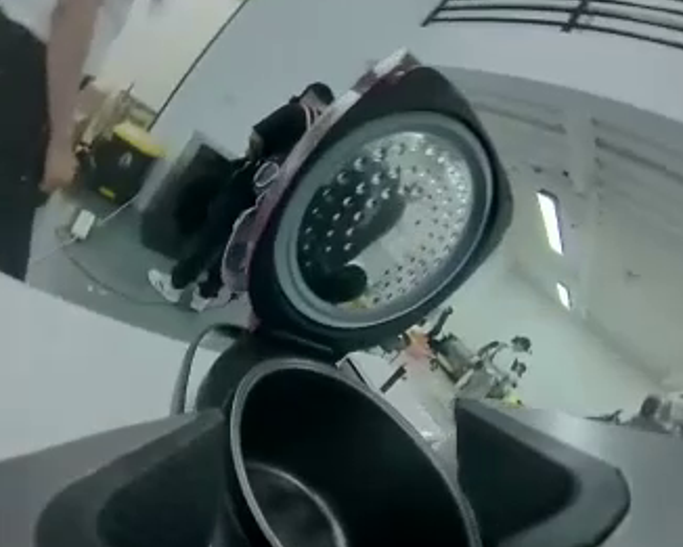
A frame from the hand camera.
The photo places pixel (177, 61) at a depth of 86.4 inches.
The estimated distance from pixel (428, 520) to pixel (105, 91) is 114.2 inches.
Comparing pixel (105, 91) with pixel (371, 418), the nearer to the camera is pixel (371, 418).
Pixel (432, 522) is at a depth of 11.0 inches.
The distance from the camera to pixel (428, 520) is 11.2 inches.
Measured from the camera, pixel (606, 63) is 50.4 inches away.
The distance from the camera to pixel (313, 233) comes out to 10.3 inches.
